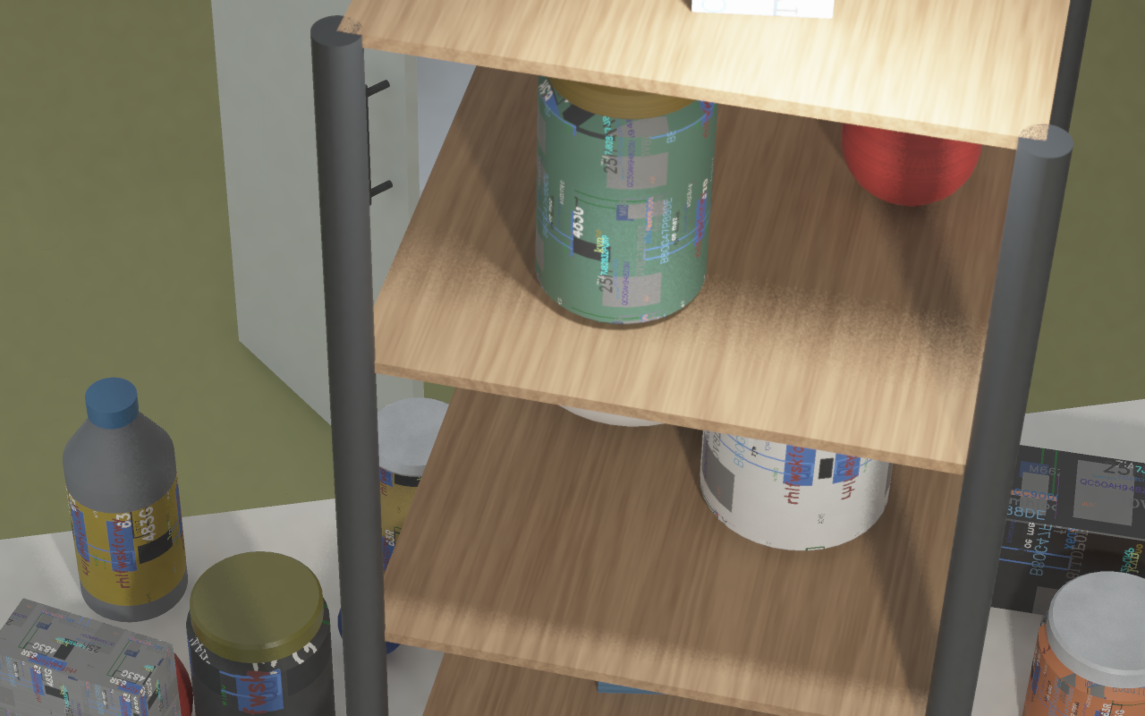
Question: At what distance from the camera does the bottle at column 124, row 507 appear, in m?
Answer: 1.65

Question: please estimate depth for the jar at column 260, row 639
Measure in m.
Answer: 1.54

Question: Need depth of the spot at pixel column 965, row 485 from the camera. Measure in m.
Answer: 1.12

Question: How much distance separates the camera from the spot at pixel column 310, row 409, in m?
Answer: 3.18

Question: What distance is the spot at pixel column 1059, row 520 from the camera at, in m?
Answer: 1.69

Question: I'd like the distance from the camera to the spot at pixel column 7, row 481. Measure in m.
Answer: 3.08

